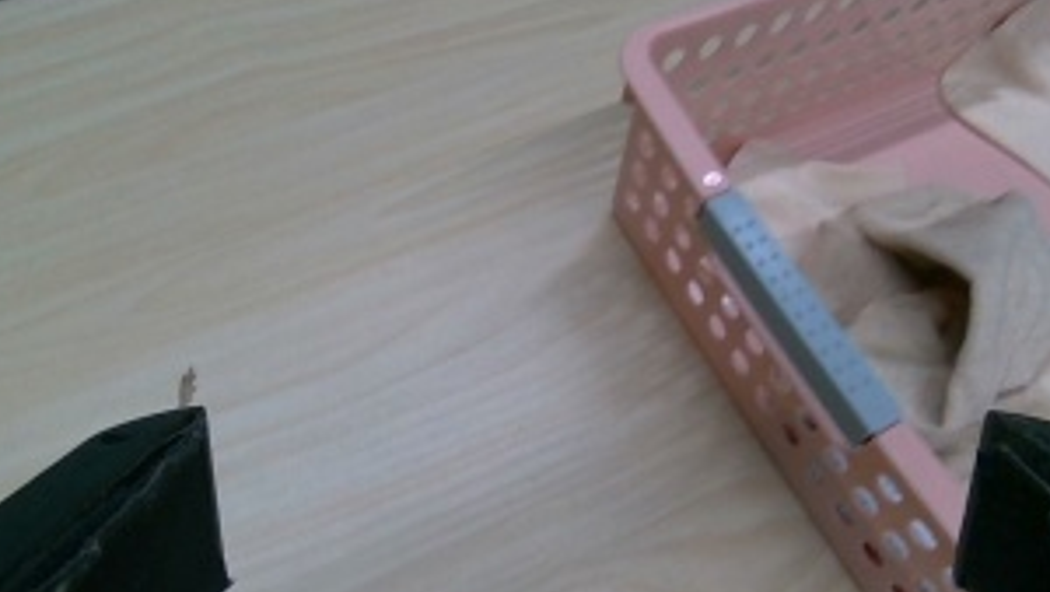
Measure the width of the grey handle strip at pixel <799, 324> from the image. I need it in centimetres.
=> 1.6 cm
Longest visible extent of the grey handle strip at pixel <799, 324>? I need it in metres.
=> 0.079 m
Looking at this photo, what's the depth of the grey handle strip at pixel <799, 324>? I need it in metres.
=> 0.202 m
